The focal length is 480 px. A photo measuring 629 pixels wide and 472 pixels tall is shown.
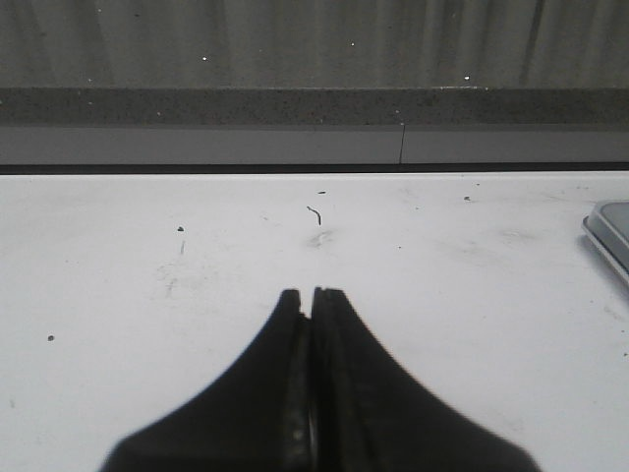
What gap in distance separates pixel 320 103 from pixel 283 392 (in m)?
0.44

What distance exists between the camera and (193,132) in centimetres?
51.0

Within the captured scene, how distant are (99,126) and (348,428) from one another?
0.51 metres

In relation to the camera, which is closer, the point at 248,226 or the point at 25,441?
the point at 25,441

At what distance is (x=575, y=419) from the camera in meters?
0.27

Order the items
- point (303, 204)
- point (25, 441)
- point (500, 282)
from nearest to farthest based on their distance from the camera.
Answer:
point (25, 441)
point (500, 282)
point (303, 204)

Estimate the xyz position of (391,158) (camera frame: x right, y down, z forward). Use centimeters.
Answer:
(8.4, -6.1, 53.1)

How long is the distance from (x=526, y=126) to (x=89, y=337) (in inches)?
17.68

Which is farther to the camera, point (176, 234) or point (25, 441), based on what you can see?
point (176, 234)

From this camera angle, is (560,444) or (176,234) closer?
(560,444)

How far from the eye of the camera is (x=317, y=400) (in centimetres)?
9.3

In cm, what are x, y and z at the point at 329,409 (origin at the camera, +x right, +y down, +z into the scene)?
(0.2, 3.3, 8.2)

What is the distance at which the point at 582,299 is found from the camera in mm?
357

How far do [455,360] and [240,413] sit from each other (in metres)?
0.27

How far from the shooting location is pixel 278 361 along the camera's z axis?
85 mm

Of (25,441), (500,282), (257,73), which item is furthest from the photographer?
(257,73)

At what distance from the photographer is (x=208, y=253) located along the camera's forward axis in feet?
1.33

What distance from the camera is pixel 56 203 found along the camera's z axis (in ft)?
1.55

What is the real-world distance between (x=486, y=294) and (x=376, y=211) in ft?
0.45

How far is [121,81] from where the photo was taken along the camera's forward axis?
1.641 ft

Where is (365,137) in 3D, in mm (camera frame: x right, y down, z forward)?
(53, -82, 514)

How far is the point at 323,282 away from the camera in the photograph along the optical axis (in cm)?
37.3

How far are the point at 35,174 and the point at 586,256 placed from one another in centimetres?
55.4
